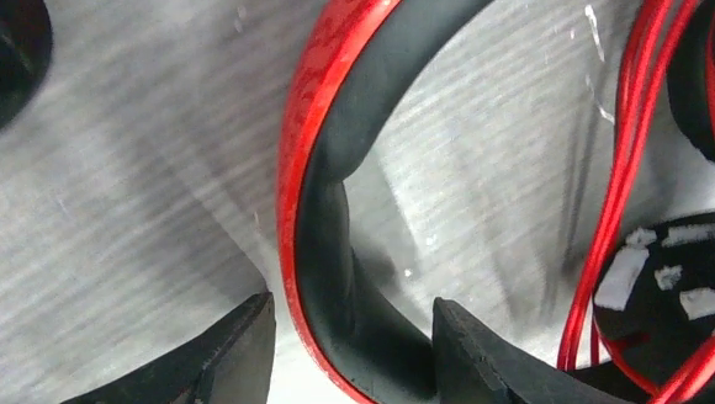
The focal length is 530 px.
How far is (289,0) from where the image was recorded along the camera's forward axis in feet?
0.384

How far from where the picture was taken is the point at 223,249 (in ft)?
0.444

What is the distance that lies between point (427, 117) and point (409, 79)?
4.9 cm

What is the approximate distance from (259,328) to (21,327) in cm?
5.9

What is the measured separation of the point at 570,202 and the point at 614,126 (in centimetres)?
2.7

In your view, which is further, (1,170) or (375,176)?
(375,176)

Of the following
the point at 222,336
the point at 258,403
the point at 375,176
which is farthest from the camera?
the point at 375,176

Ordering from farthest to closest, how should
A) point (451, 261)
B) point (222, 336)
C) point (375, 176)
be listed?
point (451, 261), point (375, 176), point (222, 336)

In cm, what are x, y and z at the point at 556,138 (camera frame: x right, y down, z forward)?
(5.9, -1.9, 15.8)

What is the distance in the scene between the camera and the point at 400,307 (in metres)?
0.165

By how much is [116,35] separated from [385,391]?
10.1 centimetres

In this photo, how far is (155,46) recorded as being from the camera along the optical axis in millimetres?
111

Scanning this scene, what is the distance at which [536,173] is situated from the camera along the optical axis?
0.161 metres

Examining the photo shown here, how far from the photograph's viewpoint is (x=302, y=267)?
10.3cm

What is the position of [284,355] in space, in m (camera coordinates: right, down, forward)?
(-0.022, 0.046, 0.156)

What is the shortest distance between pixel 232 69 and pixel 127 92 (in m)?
0.022

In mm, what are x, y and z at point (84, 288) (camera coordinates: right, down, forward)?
(-66, 21, 127)

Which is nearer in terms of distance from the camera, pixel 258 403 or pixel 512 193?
pixel 258 403

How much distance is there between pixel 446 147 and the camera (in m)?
0.146

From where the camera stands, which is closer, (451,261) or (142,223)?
(142,223)

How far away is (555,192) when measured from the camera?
6.59 inches

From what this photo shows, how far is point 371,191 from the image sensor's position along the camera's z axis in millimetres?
144

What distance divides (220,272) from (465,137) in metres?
0.075
